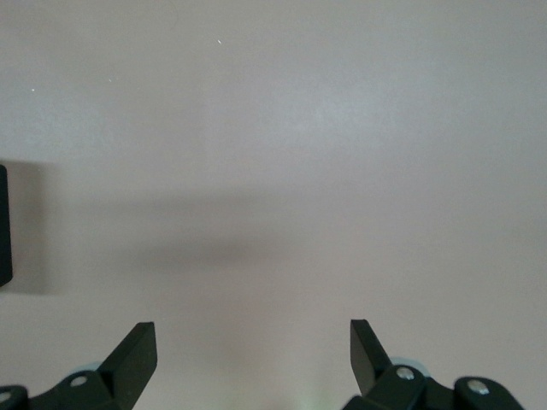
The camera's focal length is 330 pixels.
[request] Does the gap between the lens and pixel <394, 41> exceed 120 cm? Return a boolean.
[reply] false
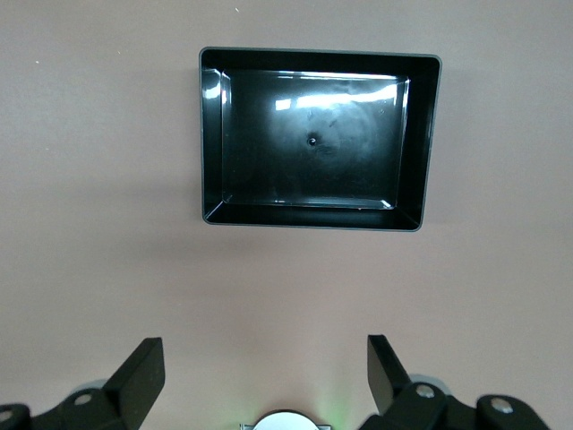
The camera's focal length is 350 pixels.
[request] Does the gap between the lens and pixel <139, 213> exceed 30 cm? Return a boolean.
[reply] true
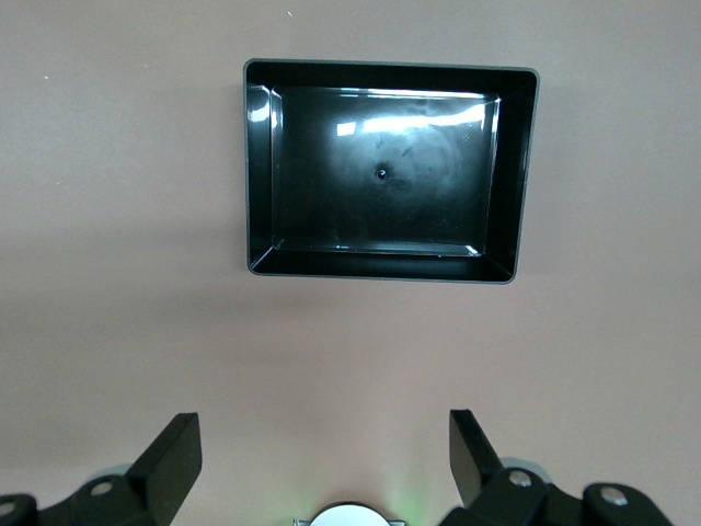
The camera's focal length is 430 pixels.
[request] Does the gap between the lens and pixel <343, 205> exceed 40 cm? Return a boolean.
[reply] true
